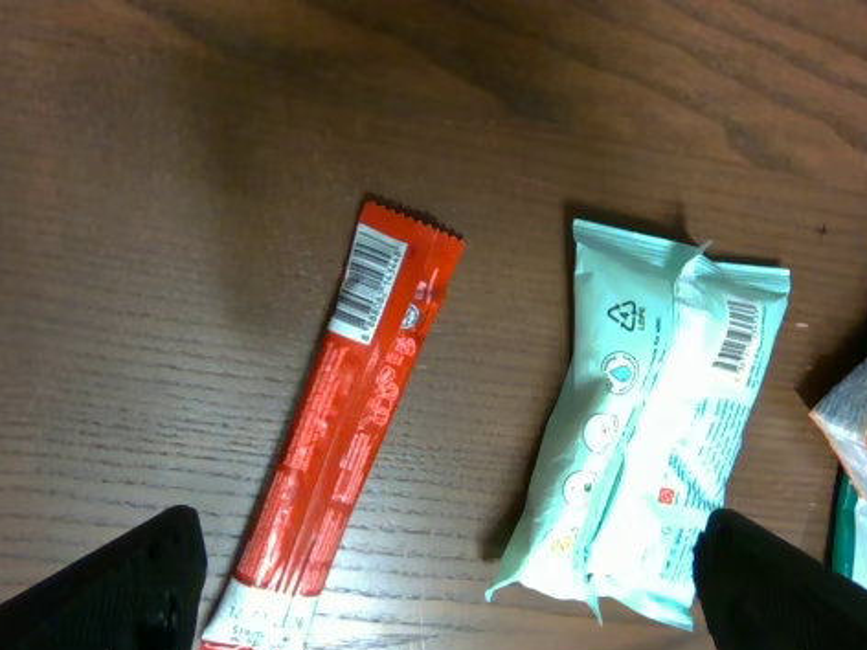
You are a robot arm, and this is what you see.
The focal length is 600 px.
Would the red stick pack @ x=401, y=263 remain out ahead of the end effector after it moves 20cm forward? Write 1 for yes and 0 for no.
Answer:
0
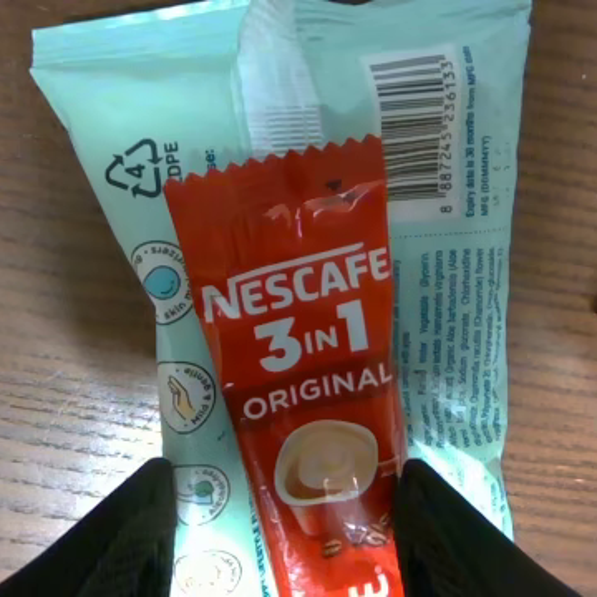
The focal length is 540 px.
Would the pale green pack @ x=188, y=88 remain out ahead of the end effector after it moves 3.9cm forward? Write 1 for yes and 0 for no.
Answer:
0
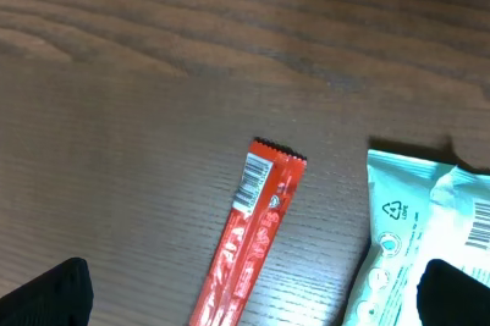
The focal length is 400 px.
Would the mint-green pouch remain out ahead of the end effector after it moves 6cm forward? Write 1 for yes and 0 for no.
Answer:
1
